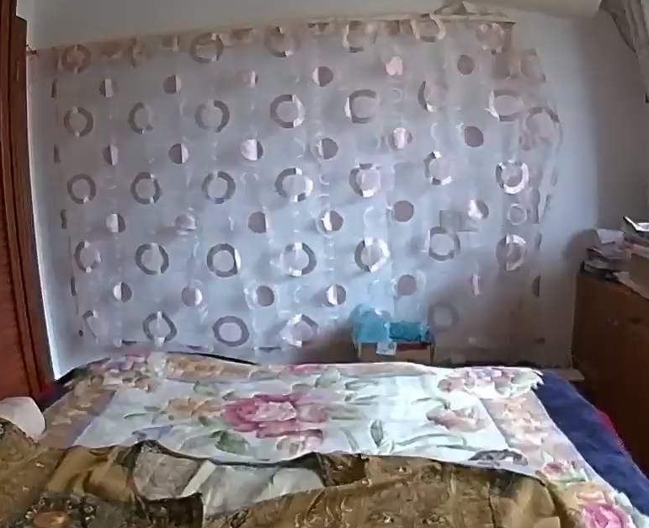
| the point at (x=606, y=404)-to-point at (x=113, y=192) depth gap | 0.38 meters |
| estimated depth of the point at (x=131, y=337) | 2.21 meters |
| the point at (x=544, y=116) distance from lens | 2.02 meters |
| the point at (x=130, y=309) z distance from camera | 2.19 meters |
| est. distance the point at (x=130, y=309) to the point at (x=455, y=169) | 1.50 meters |
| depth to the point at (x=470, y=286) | 2.11 meters |
